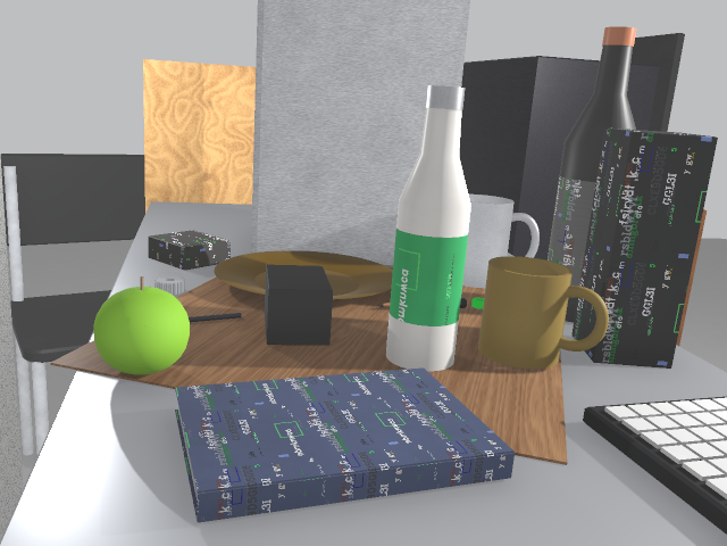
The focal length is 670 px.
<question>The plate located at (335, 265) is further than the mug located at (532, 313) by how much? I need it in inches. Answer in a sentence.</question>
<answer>Seen from the camera, the plate located at (335, 265) lies further off than the mug located at (532, 313) by about 11.1 in.</answer>
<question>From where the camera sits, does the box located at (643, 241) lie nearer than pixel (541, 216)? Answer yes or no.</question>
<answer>yes</answer>
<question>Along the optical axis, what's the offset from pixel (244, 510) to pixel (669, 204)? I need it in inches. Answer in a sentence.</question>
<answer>Along the optical axis, pixel (669, 204) lies beyond pixel (244, 510) by 8.9 in.</answer>
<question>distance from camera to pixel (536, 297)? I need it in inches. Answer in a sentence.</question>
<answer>Along the camera's viewing axis, pixel (536, 297) is 22.5 in out.</answer>
